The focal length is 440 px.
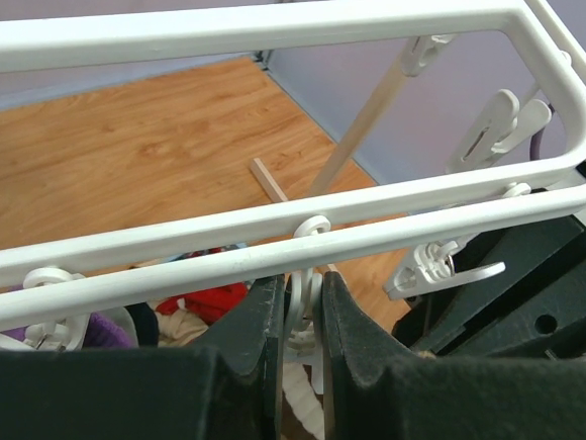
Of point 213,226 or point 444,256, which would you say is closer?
point 213,226

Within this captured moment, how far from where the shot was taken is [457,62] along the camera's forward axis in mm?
766

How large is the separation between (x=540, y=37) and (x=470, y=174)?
0.269 feet

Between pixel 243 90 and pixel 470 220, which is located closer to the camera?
pixel 470 220

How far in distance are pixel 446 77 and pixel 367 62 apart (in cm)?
17.2

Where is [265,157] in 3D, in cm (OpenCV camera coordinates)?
(-5.1, -11.7, 82.1)

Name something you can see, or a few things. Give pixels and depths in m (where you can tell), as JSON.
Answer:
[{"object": "white clip", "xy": [305, 286], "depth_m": 0.124}, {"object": "hanger bar", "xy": [225, 19]}]

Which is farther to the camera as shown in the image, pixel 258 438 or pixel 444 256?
pixel 444 256

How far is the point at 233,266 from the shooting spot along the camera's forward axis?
4.37 inches

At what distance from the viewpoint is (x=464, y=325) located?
0.181 m

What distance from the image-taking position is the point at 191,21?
6.12 inches

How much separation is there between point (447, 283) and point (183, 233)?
111 millimetres

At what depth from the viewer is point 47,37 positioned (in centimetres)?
14.3

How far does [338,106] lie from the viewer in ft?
3.204

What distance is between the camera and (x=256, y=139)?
33.04 inches

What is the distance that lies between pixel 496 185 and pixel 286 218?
69 mm

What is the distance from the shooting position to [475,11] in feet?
0.579

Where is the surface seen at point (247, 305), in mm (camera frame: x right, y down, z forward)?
(-11, 20, 104)
